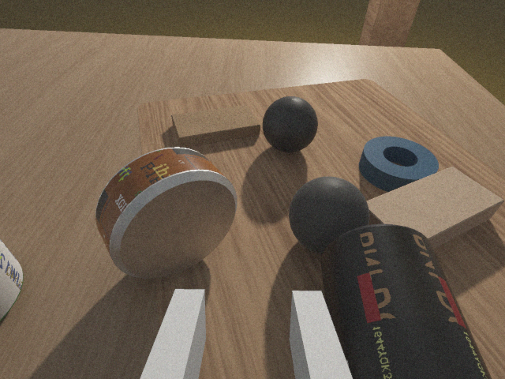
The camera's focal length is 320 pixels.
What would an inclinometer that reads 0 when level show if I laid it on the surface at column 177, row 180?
46°
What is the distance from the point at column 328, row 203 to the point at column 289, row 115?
120 millimeters
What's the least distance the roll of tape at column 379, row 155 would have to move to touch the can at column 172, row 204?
145 millimeters
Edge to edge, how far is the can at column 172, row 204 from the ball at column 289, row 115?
96 millimeters
